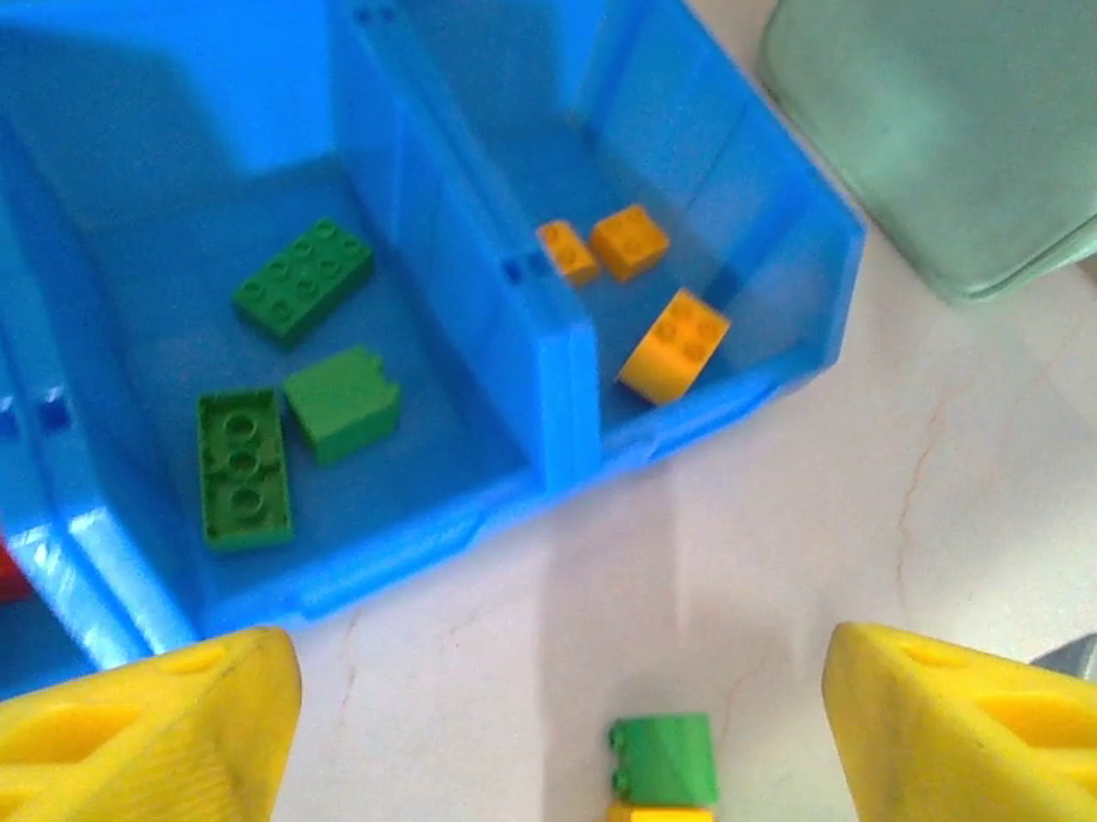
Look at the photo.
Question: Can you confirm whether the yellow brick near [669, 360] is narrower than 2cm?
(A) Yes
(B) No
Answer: B

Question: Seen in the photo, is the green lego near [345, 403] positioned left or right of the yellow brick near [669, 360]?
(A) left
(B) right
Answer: A

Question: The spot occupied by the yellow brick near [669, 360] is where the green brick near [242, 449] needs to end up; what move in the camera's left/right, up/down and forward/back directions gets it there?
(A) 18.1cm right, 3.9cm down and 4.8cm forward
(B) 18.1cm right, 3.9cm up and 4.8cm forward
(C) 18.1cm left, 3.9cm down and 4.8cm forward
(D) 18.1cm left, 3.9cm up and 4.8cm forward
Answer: B

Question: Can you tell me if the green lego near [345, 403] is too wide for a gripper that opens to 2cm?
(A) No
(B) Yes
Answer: B

